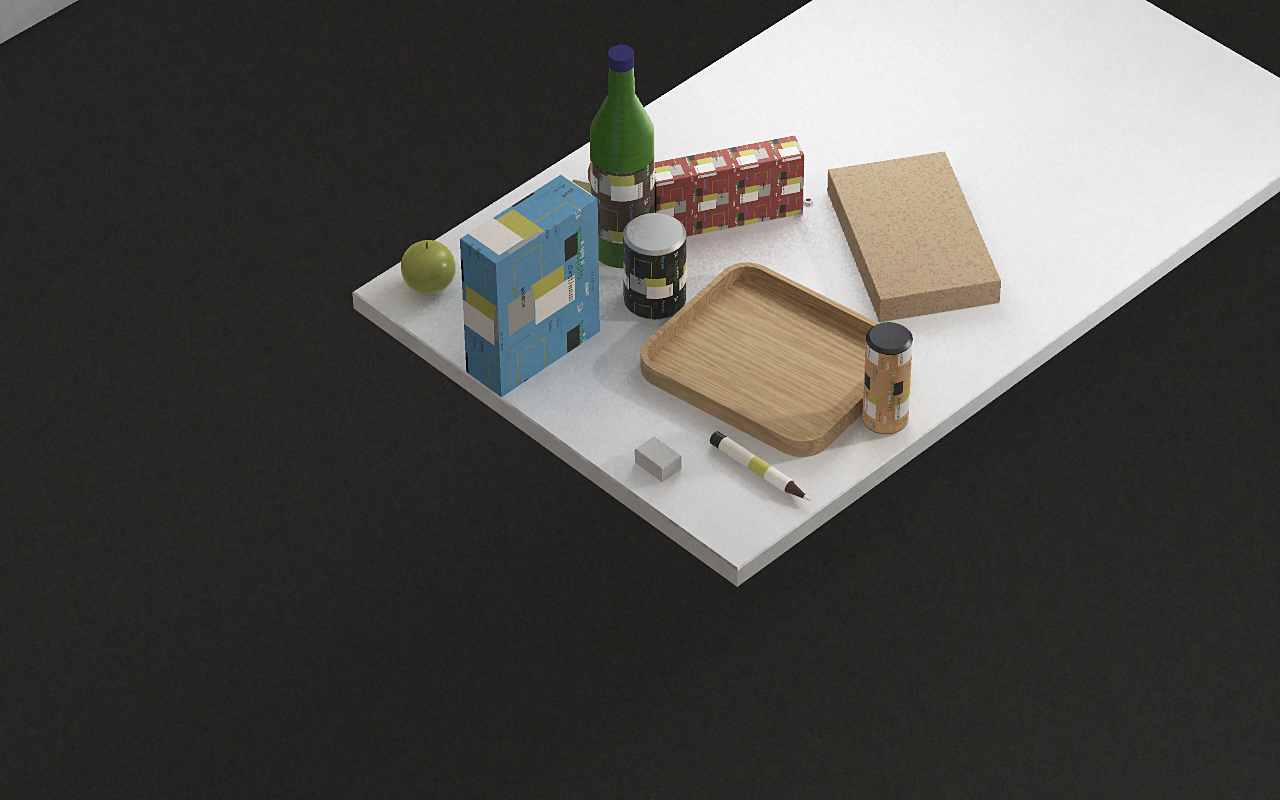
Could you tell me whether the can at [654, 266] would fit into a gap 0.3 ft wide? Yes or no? yes
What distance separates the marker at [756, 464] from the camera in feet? It's about 15.1 ft away.
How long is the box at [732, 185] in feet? Around 0.6 ft, longest side.
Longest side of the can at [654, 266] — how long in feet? Probably 0.4 ft.
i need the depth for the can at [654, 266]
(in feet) 15.5 ft.
